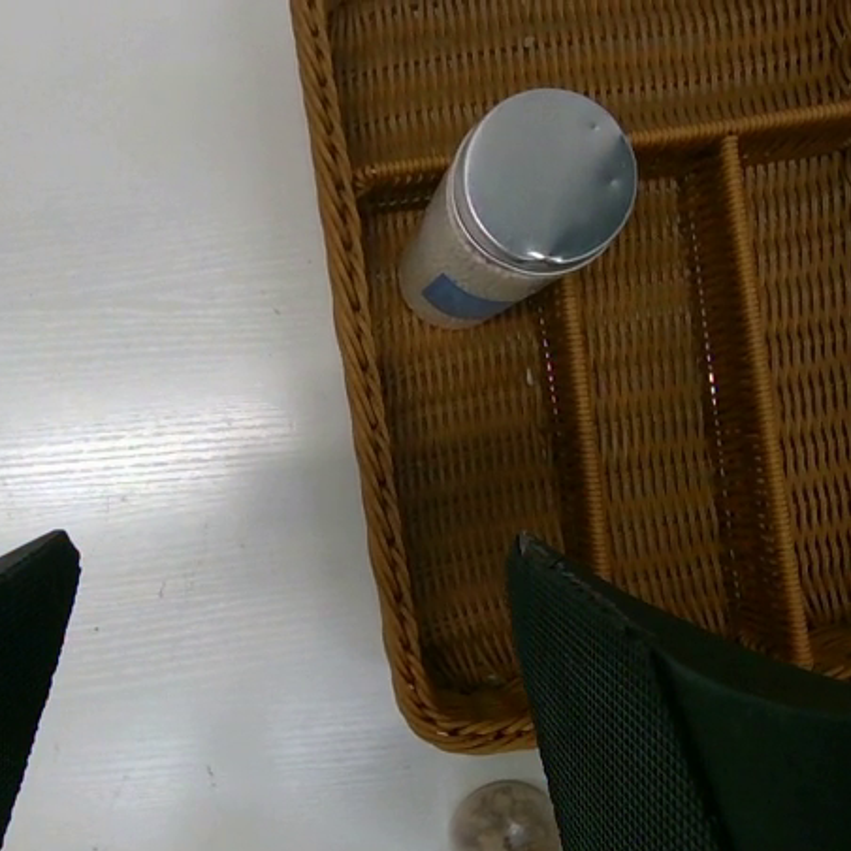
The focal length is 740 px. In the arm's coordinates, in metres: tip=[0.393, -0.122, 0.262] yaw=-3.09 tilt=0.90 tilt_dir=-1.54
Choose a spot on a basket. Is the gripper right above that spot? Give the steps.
Basket: pixel (690, 415)
Spot straight below the gripper: (295, 495)
Gap right in the image ≈ 0.208 m
Gap up in the image ≈ 0.043 m
Image right, in the arm's axes = (cos(yaw), sin(yaw)) = (cos(-3.09), sin(-3.09)) = (-0.999, -0.052)
Image up, in the arm's axes = (-sin(yaw), cos(yaw)) = (0.052, -0.999)
Move = gap right × image right + gap up × image up = 0.208 × (-0.999, -0.052) + 0.043 × (0.052, -0.999) = (-0.206, -0.054) m
Goal = tip + move = (0.393, -0.122) + (-0.206, -0.054) = (0.187, -0.176) m
Length of the move = √((-0.206)² + (-0.054)²) = 0.213 m
Lined up (within 0.02 m)? 0.213 ≥ 0.02, so no
